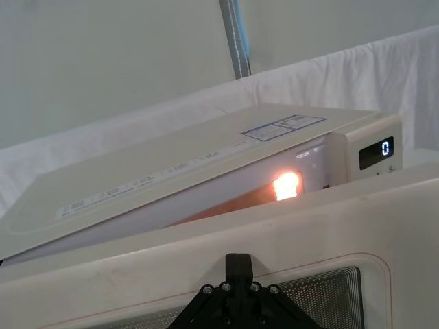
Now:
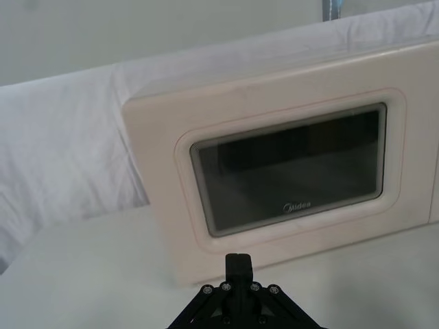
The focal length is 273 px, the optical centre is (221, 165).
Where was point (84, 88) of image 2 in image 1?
out of view
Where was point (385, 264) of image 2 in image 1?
out of view
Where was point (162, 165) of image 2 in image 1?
out of view
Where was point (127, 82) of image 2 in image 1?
[10, 174]
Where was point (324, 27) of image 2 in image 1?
[232, 86]
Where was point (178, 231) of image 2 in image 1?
out of view
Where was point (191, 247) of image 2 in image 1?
out of view
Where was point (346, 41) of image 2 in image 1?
[256, 98]
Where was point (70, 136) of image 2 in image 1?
out of view
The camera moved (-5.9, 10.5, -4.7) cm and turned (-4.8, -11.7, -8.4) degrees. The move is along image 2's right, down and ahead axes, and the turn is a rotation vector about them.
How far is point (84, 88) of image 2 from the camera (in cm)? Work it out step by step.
Match in image 1: out of view, so can't triangulate
Depth ≈ 57.3 cm
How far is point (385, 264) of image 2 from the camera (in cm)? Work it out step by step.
Match in image 1: out of view, so can't triangulate
Depth ≈ 33.7 cm
